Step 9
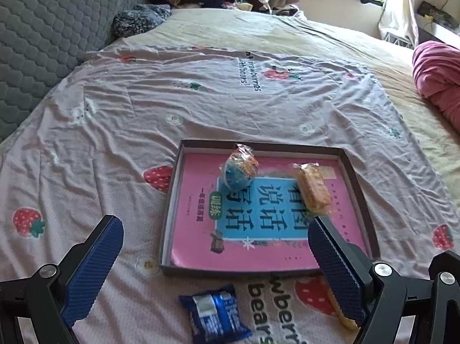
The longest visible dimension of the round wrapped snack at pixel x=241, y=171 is 7.1 cm.
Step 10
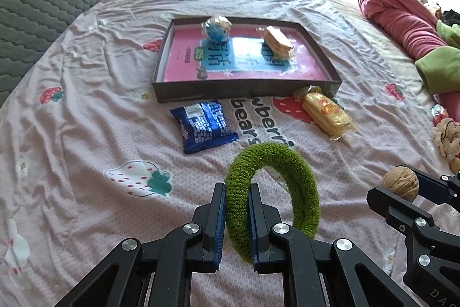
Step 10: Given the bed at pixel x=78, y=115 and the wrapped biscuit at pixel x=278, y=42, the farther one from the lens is the wrapped biscuit.
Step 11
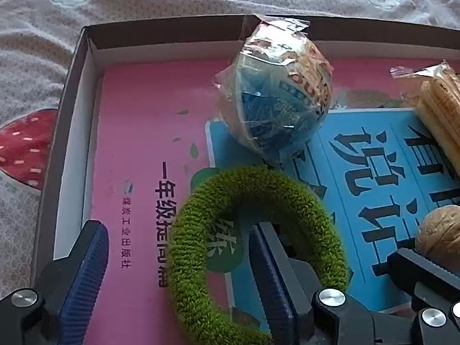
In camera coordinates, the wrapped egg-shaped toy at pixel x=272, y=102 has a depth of 14.0 cm.
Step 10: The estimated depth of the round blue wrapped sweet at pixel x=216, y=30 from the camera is 34.0 cm.
